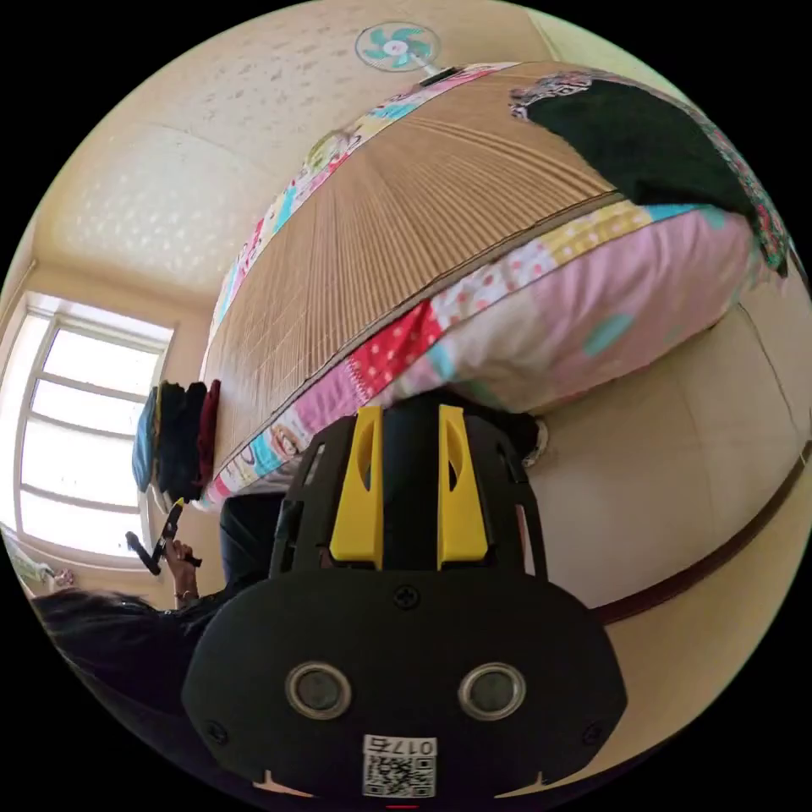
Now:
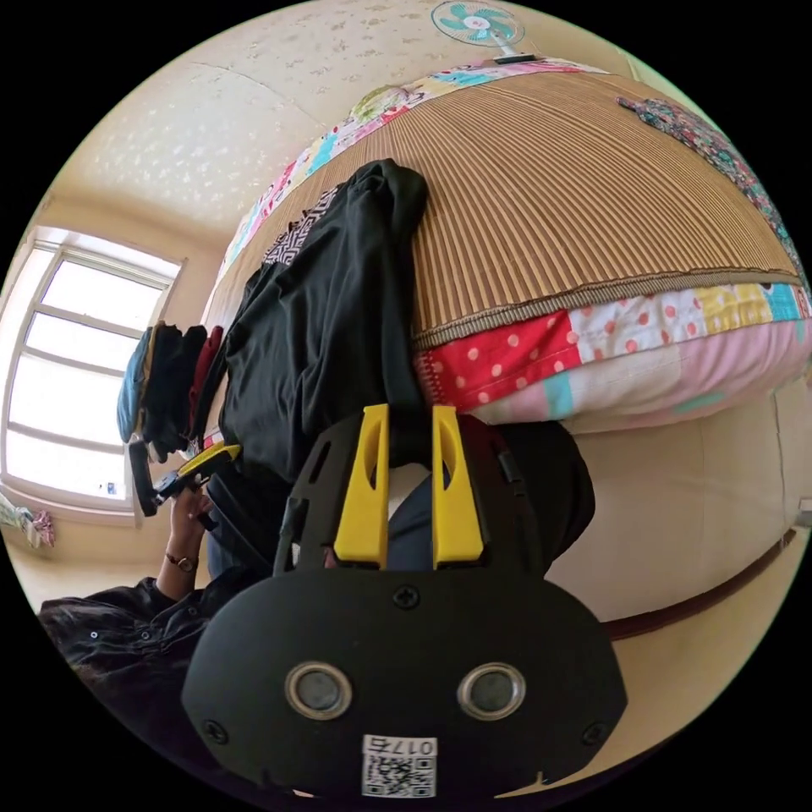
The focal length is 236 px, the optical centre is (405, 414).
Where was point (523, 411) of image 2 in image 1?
[420, 381]
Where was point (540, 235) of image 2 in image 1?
[413, 252]
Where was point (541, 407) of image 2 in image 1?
[431, 374]
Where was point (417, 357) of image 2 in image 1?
[344, 363]
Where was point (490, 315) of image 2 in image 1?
[380, 320]
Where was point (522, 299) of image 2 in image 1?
[399, 302]
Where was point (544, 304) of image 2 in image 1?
[412, 301]
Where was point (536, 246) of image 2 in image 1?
[410, 262]
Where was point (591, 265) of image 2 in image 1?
[446, 260]
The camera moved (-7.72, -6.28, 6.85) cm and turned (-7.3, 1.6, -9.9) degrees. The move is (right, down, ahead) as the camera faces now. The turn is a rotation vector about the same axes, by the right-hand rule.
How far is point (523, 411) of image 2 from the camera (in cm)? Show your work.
Same point in image 1: (420, 381)
Lens distortion: too large to triangulate
Estimated depth ≈ 17.4 cm
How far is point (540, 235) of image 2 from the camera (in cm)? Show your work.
Same point in image 1: (413, 252)
Lens distortion: too large to triangulate
Estimated depth ≈ 14.9 cm
